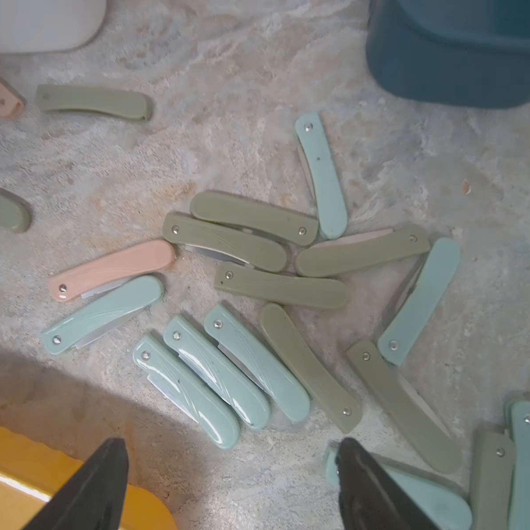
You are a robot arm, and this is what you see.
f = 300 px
- Give me the side offset to the blue box at pixel (482, 69), measured from the fingertips. [cm]
- 16.9 centimeters right
- Given the gripper's current pointing direction, how far ahead of the fingertips is the blue box at pixel (482, 69)? [cm]
- 17.7 centimeters
